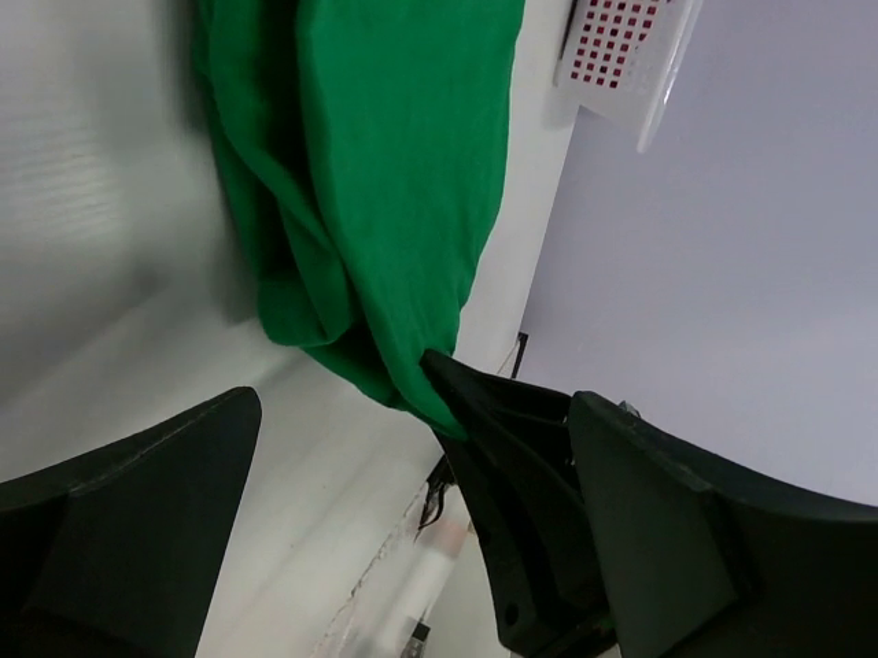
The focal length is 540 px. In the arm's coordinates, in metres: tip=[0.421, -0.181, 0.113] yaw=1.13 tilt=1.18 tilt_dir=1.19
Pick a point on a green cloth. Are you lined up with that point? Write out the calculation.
Green cloth: pixel (358, 113)
Going straight down, the gripper lands at: (171, 314)
Offset right in the image ≈ 0.071 m
Offset up in the image ≈ 0.042 m
Image right, in the arm's axes = (cos(yaw), sin(yaw)) = (cos(1.13), sin(1.13)) = (0.427, 0.904)
Image up, in the arm's axes = (-sin(yaw), cos(yaw)) = (-0.904, 0.427)
Move = offset right · image right + offset up · image up = 0.071 · (0.427, 0.904) + 0.042 · (-0.904, 0.427) = (-0.008, 0.082) m
New position = tip + move = (0.421, -0.181) + (-0.008, 0.082) = (0.413, -0.099) m
Distance to move = √((-0.008)² + 0.082²) = 0.082 m
Lined up (within 0.02 m)? 0.082 ≥ 0.02, so no
